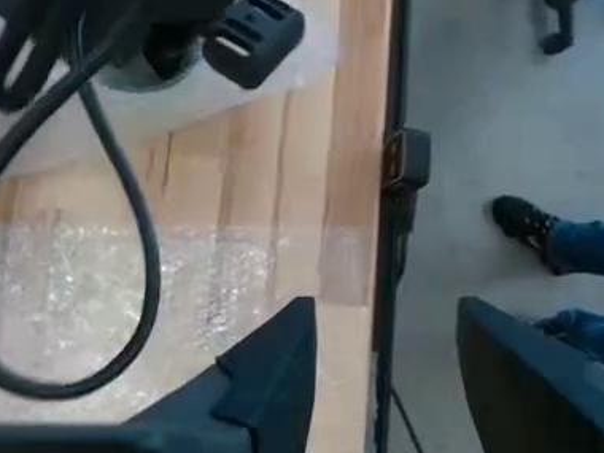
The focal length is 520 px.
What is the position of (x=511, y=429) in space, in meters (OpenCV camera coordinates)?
(0.033, 0.032, 0.077)

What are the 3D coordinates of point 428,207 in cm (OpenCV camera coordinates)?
(33.0, -4.9, 131.7)

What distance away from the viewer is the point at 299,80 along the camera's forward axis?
1.534 feet

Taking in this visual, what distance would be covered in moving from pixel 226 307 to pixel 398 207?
169mm

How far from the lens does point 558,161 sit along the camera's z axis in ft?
4.589

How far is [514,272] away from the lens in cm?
132.5

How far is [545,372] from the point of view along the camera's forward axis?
0.068m

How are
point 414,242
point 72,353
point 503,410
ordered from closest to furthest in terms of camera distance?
point 503,410 < point 72,353 < point 414,242

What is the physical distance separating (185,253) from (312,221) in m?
0.109

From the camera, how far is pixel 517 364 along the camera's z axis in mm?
74

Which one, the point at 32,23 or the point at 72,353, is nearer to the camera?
the point at 32,23

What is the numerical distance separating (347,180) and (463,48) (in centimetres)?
113.3

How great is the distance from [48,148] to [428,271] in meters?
1.029

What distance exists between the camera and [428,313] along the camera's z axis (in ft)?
4.169

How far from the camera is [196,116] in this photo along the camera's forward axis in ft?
1.456

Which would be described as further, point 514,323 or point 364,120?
point 364,120

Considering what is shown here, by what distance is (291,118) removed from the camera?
460mm

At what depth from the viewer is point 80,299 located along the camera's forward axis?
402 millimetres

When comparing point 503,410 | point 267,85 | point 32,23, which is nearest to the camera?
point 503,410

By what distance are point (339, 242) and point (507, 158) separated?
1088mm

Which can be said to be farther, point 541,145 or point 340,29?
point 541,145

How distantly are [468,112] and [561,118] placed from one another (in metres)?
0.296

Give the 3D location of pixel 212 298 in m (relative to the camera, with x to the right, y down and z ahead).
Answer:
(-0.071, 0.058, 0.421)
